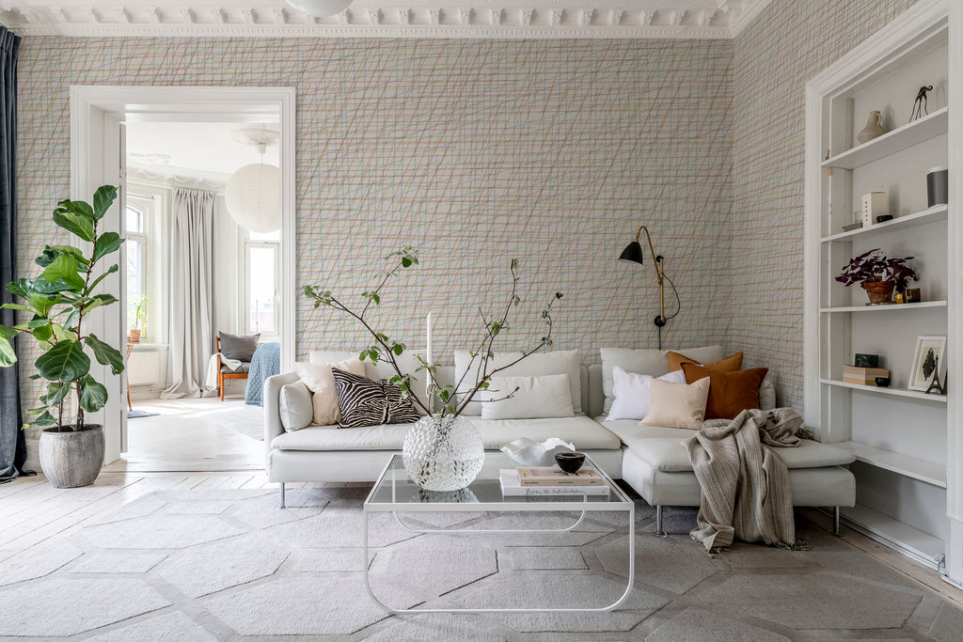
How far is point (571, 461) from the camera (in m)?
2.18
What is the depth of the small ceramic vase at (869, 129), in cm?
275.2
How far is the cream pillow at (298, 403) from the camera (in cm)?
318.9
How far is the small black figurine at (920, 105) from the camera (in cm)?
256.6
